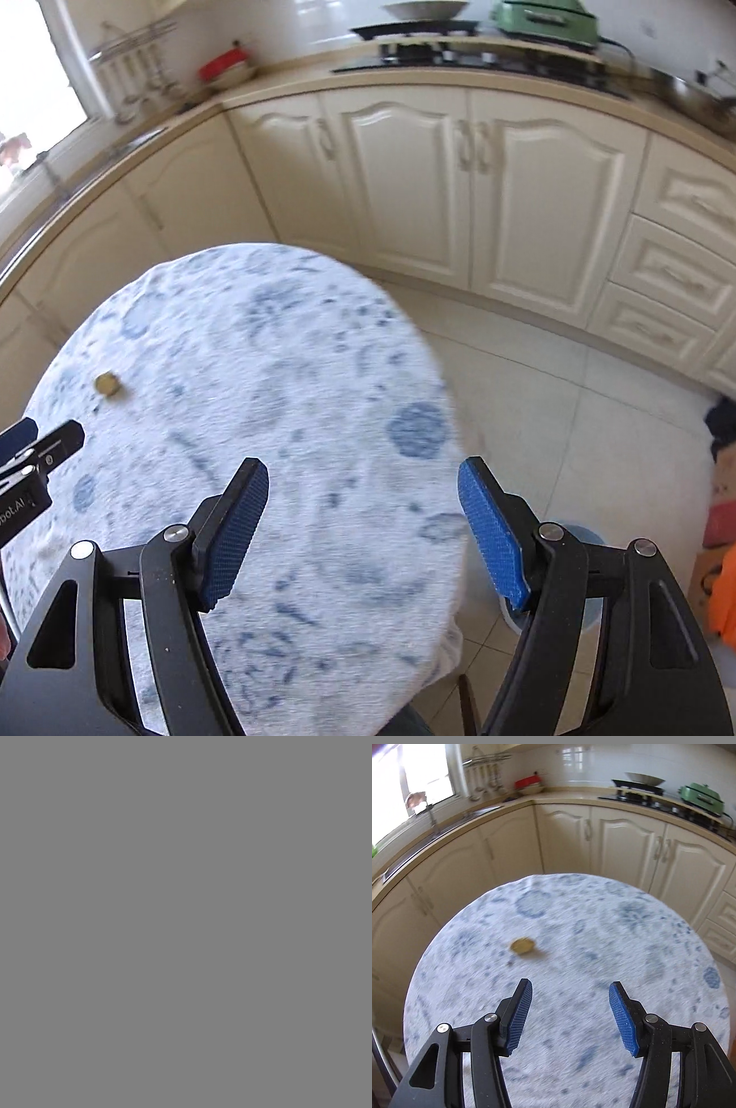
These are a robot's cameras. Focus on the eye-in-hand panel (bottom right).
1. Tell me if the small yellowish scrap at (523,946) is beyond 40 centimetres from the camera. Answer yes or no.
no
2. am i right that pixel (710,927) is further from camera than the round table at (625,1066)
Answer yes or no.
yes
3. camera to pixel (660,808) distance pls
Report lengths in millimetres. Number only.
662
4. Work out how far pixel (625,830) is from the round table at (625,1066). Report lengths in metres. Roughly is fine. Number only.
1.00
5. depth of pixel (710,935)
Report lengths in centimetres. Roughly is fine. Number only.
86
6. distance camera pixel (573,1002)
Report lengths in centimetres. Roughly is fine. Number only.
21
